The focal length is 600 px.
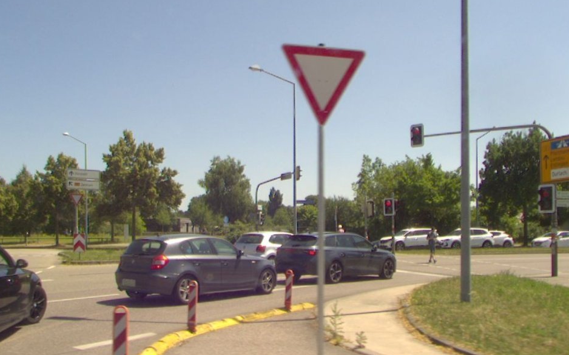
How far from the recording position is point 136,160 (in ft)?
175

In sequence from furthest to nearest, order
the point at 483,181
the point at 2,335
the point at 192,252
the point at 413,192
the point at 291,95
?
1. the point at 483,181
2. the point at 413,192
3. the point at 192,252
4. the point at 2,335
5. the point at 291,95

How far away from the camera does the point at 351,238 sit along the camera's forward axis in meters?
57.6

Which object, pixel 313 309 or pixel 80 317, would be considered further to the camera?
pixel 313 309

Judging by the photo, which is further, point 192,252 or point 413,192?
point 413,192

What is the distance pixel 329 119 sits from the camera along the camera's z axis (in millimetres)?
5784

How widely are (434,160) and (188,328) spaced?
4676 centimetres

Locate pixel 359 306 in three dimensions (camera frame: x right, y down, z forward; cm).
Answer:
(146, 247, 1175)

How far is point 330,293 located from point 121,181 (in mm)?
40795

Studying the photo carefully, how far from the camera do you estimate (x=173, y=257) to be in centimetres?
1192

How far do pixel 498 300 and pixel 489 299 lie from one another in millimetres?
268

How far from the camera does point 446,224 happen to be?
61.7m

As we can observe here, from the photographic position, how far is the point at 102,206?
54341 millimetres

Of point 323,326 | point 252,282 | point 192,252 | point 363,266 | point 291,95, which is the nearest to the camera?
point 291,95

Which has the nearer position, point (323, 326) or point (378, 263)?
point (323, 326)

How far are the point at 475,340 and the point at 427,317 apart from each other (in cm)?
189

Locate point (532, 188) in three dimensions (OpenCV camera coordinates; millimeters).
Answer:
(21871, 1038, 54835)

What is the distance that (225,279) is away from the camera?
42.0ft

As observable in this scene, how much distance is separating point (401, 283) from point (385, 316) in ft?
24.2

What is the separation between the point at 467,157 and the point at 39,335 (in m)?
8.58

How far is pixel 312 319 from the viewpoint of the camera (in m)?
10.4

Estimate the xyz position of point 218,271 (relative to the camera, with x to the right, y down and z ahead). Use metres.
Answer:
(-1.44, 1.97, 12.74)

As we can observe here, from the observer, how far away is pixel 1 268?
7.78m
